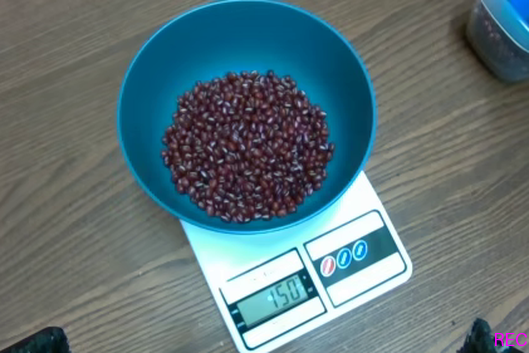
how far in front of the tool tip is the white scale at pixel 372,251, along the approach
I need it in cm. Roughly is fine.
21 centimetres.
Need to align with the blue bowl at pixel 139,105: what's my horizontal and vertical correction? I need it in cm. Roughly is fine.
That's 9 centimetres to the left and 1 centimetre up.
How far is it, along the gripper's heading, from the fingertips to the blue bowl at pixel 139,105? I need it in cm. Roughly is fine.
22 centimetres more.
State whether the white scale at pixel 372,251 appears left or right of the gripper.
Confirmed: right.
